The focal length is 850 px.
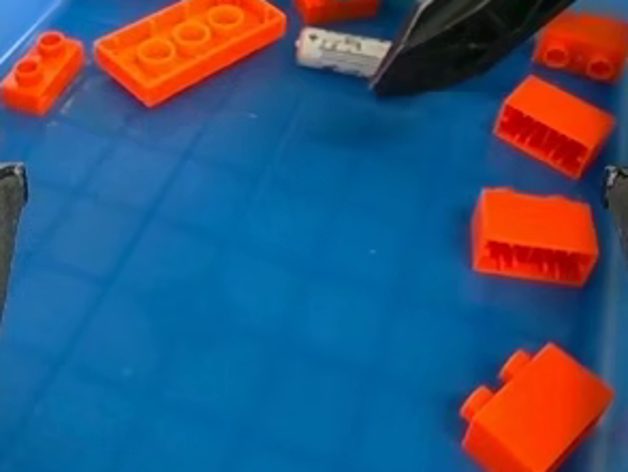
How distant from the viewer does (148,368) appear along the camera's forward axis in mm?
211

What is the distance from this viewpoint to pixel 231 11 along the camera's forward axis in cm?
28.7

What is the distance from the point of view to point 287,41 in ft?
0.970

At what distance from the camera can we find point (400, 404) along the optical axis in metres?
0.211

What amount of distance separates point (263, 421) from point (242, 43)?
13.2cm

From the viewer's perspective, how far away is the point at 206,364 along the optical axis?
213 millimetres

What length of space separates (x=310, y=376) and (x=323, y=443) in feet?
0.057

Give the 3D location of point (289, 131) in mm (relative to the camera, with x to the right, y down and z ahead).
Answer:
(-8, -34, 267)

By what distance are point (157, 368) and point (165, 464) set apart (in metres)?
0.025

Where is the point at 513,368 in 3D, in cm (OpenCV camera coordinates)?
(4.7, 3.1, 21.0)

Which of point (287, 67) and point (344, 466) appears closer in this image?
point (344, 466)

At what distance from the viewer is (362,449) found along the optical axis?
20.3 cm

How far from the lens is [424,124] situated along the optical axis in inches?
10.77

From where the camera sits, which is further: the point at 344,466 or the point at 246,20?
the point at 246,20

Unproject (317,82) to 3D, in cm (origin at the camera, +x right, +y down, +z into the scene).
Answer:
(0.1, -5.2, 28.3)

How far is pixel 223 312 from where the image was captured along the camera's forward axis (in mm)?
223

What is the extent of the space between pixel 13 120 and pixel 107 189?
43mm

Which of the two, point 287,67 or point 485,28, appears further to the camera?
point 287,67

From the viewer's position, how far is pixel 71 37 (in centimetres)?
28.7
